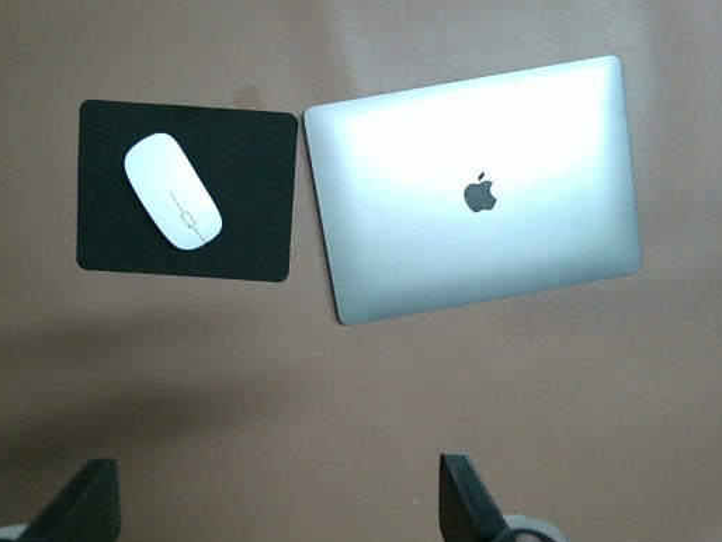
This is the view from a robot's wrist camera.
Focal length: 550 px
How far ahead along the tool axis is the laptop located at (475, 190) from the TCP? Answer in mm. Return JSON.
Answer: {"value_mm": 365}
what correction lines the end effector up with the laptop located at (475, 190)? horizontal and vertical
Answer in mm. Return JSON. Use signs: + is left and down.
Answer: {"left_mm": -162, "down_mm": -100}
